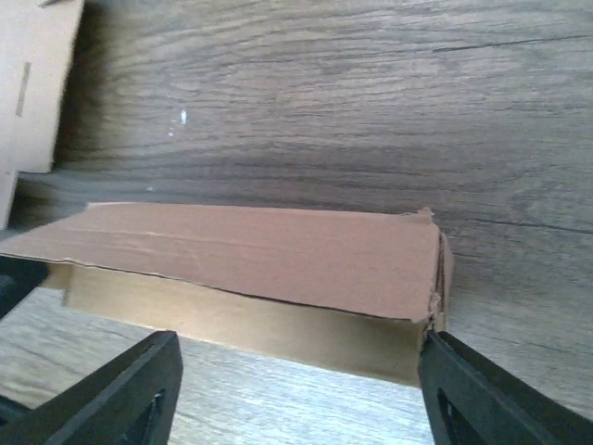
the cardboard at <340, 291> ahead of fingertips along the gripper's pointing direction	1.4 centimetres
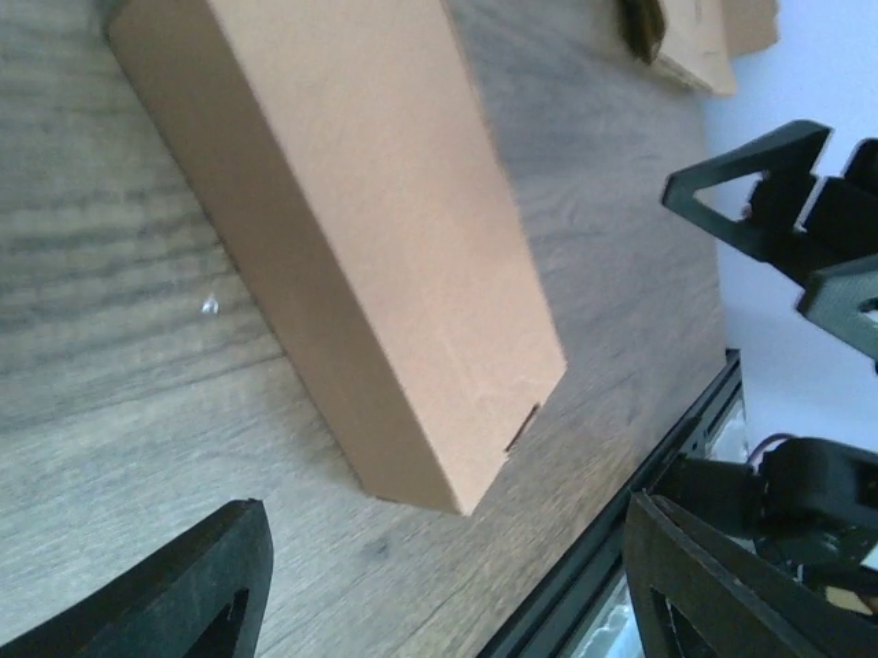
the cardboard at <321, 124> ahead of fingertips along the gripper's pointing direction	8.4 centimetres
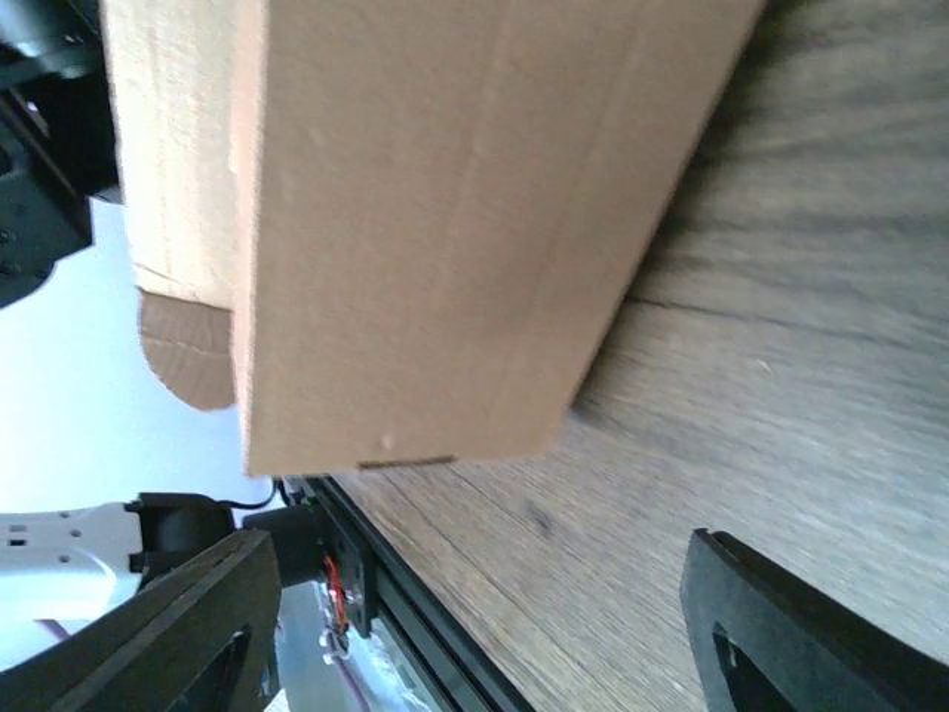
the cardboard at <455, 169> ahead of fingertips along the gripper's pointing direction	4.5 centimetres
